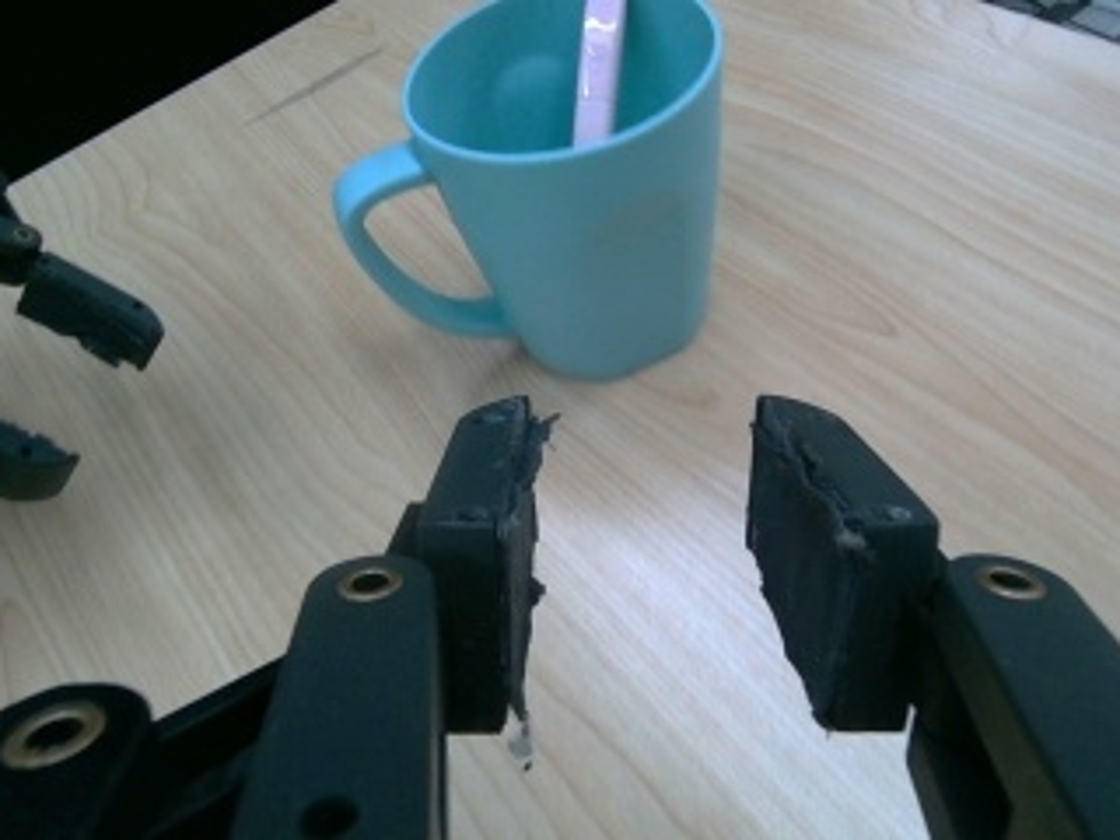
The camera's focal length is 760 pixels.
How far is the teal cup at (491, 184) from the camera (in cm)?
21.2
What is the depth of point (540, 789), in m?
0.196
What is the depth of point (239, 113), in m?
0.411
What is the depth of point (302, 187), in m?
0.363
